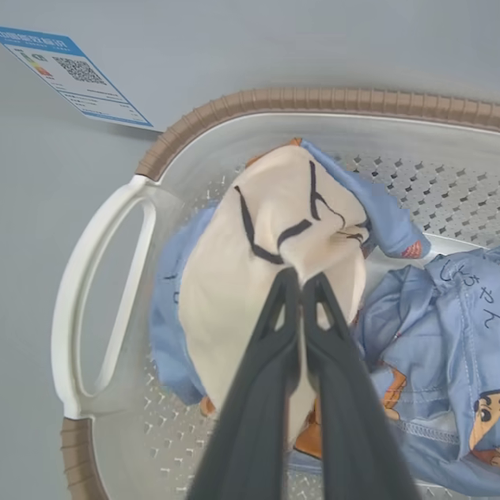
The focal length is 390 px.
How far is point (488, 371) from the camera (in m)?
0.21
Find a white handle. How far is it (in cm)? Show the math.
Pixel: (93, 241)
Opposite edges: (64, 412), (127, 184)
Size in pixels = sqrt((127 - 64)**2 + (412 - 184)**2) = 237 px
Real size ~ 10.3 cm
Depth = focal length * real size / size in pixels = 390 * 10.3 / 237 = 16.9 cm
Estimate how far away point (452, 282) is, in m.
0.24
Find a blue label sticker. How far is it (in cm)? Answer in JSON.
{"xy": [47, 51], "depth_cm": 23.5}
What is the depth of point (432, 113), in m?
0.18
